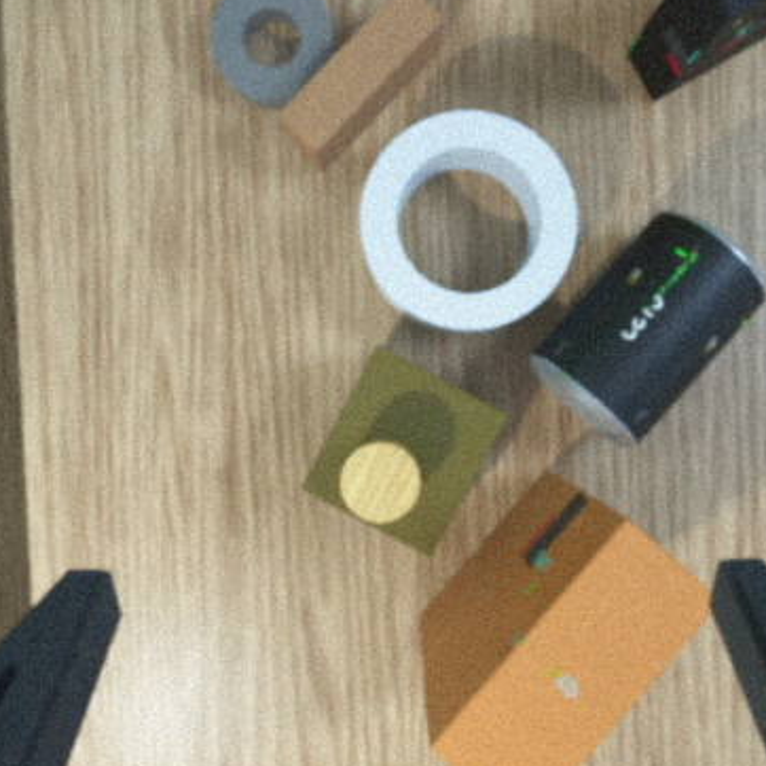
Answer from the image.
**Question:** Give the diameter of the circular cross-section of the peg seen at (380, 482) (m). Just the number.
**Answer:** 0.037

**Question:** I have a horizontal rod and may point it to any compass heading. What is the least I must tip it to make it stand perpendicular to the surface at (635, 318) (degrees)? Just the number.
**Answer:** 69

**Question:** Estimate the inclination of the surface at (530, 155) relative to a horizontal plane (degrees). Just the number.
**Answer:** 1

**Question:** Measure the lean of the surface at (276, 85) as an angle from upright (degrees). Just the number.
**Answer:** 90

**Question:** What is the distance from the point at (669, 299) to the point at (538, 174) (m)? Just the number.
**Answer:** 0.094

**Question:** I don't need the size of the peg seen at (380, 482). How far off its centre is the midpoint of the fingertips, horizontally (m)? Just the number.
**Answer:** 0.024

